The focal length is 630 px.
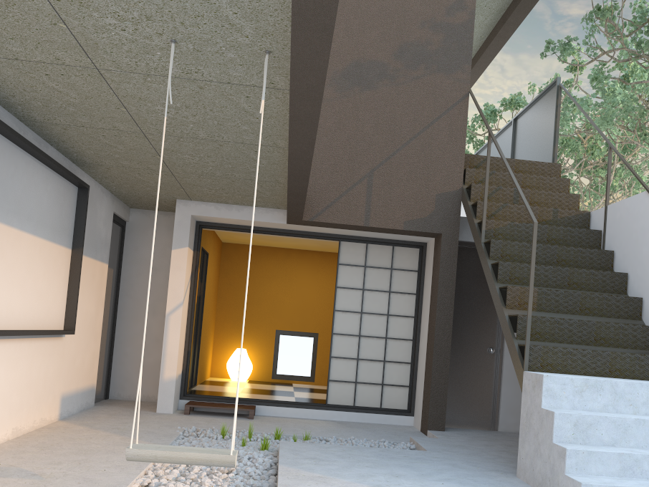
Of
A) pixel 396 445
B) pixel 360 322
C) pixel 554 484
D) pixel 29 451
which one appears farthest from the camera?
pixel 360 322

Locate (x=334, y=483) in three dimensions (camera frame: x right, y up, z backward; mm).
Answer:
(56, -1416, -3631)

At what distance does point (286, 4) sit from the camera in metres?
2.53

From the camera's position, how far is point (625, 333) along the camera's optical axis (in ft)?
15.2

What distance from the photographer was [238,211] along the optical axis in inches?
261

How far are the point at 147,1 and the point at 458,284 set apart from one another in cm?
489

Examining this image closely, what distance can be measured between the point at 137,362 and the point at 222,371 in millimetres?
2471

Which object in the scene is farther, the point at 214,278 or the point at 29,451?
the point at 214,278

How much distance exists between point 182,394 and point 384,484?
3.54 metres

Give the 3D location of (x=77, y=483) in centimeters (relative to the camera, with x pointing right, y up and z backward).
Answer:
(-137, -133, -343)

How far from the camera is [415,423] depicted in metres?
6.72

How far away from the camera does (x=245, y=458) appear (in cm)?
435

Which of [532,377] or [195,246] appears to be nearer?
[532,377]

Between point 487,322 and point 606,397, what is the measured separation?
2767 millimetres

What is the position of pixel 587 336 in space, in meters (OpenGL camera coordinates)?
(1.95, -0.69, -4.62)

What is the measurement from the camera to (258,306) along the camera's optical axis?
964 cm

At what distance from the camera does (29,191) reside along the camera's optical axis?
178 inches

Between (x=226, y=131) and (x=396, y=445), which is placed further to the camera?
(x=396, y=445)

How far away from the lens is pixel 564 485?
349cm

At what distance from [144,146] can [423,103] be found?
3067 millimetres

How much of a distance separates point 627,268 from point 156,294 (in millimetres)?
4903

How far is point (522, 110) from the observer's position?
8258mm

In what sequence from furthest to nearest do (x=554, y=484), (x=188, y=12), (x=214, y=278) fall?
(x=214, y=278) → (x=554, y=484) → (x=188, y=12)
